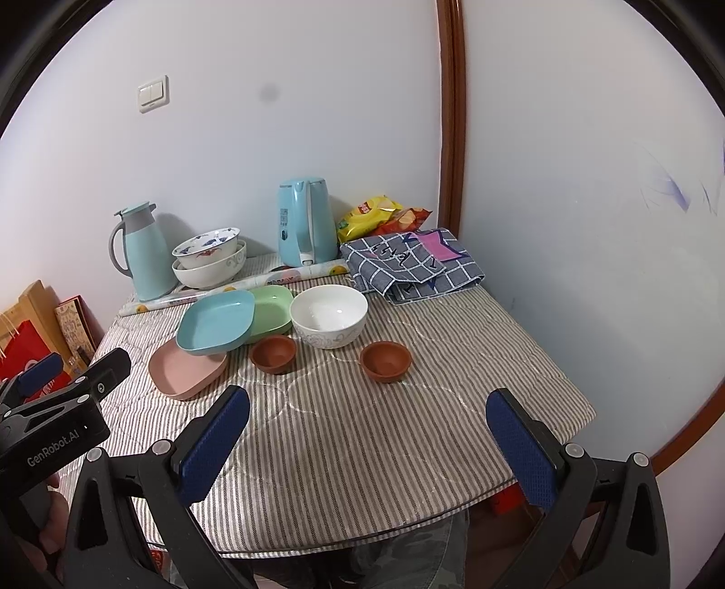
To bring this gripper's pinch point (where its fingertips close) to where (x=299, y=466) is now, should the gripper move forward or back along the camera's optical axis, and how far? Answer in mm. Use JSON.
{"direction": "forward", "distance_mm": 151}

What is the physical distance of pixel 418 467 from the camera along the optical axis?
0.921ft

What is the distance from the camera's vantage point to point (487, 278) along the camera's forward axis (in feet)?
2.398

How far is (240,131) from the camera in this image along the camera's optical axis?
54.1cm

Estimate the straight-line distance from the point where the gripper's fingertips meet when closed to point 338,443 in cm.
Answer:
22.1

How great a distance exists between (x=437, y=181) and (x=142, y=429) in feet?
3.052

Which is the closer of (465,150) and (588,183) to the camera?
(588,183)

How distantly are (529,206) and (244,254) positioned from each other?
658 millimetres

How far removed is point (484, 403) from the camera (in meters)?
0.347

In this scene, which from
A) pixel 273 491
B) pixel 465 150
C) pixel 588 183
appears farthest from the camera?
pixel 465 150

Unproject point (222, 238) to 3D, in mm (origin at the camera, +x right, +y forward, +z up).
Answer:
(-384, 649, 187)

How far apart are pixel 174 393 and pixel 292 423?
8.15 inches

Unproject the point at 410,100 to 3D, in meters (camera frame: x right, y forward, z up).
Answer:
(0.117, 0.610, 0.577)

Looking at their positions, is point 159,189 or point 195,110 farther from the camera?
point 159,189

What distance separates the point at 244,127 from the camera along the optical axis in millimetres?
539

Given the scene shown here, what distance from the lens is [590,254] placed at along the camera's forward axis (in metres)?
0.383

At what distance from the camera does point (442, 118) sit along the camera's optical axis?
0.654 metres

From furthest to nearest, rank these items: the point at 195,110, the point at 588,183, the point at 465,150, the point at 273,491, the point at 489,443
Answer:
the point at 465,150, the point at 195,110, the point at 588,183, the point at 489,443, the point at 273,491

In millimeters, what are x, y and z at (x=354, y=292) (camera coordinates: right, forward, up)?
(-23, 466, 29)

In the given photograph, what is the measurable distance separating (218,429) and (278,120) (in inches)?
28.42

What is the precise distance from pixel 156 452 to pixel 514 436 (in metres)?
0.118

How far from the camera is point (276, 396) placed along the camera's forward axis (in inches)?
14.26

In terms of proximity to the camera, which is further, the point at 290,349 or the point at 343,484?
the point at 290,349

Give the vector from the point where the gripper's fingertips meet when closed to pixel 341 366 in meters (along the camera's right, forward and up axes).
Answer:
(-0.041, 0.279, -0.048)

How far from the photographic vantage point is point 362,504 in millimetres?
247

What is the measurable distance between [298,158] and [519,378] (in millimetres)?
693

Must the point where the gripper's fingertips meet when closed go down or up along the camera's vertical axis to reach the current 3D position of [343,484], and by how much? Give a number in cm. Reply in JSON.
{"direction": "down", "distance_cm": 15.8}
